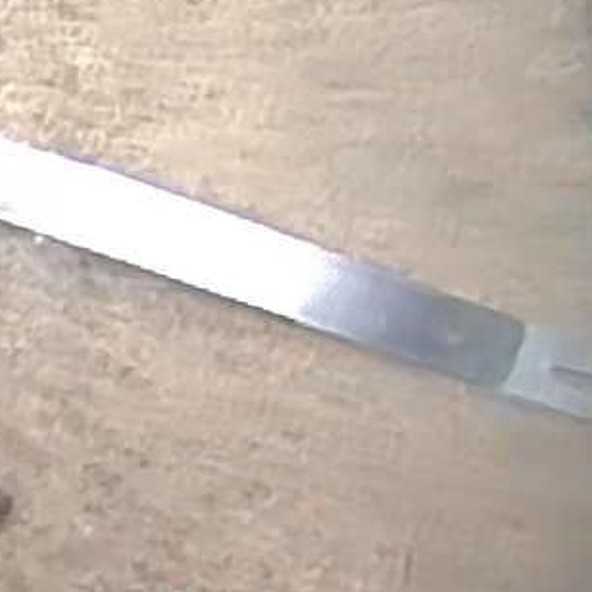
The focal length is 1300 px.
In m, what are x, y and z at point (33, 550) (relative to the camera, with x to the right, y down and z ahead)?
(-0.080, 0.078, 0.388)

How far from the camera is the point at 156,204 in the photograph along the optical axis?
0.391 meters

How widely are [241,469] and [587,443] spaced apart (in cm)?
11.3

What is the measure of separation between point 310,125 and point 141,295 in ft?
0.239

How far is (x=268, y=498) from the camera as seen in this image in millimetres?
403

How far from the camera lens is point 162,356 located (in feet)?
1.290

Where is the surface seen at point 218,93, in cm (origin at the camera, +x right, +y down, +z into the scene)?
(-2.4, -6.1, 39.4)

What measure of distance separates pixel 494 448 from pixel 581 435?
0.095 feet

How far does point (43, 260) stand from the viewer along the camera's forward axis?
38.5 cm

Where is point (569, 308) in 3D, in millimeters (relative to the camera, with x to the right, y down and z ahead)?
(86, 4, 426)

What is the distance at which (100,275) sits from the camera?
0.390m

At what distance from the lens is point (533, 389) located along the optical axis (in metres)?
0.418

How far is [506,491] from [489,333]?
0.172 feet

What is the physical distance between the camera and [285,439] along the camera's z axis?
40.3cm

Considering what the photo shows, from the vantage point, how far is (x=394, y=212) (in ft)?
1.338

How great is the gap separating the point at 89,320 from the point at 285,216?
0.067 m

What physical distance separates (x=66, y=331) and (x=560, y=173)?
16.3cm

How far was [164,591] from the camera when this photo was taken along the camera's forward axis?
394mm
